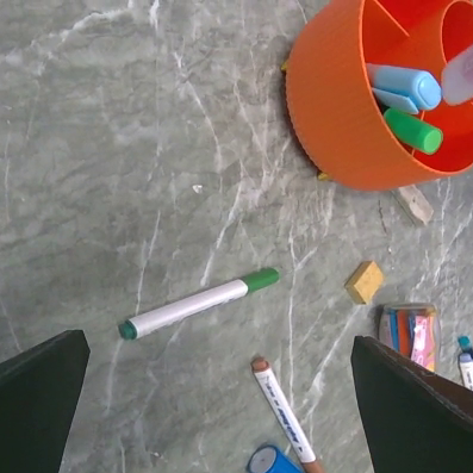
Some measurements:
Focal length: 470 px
Question: The blue-capped marker at column 409, row 89 width? Round it.
Answer: 0.02 m

Question: Kindly provide the distance between the green cap at column 414, row 131 and the orange organiser at column 342, row 131.
[1] 0.03 m [2] 0.05 m [3] 0.02 m
Answer: [2]

Question: Which is more close to camera, the orange organiser or the blue-capped marker at column 409, row 89?
[1] the orange organiser [2] the blue-capped marker
Answer: [2]

Question: How far back from the lens is the green cap at column 414, row 131?
[1] 0.67 m [2] 0.28 m [3] 1.05 m [4] 0.43 m
Answer: [2]

